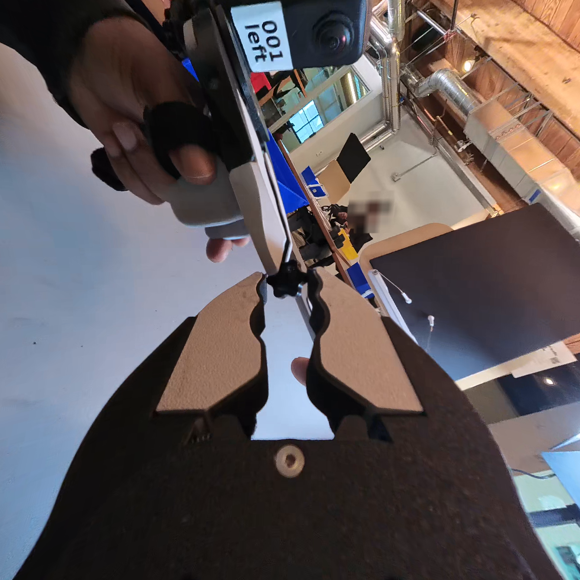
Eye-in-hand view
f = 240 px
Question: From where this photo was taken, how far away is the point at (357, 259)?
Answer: 357 cm

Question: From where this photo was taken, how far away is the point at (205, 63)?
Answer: 11 cm

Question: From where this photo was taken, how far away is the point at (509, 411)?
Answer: 433 cm

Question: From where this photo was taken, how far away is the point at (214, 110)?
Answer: 11 cm

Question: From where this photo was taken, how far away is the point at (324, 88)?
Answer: 495 cm

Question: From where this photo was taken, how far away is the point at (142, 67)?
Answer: 12 cm

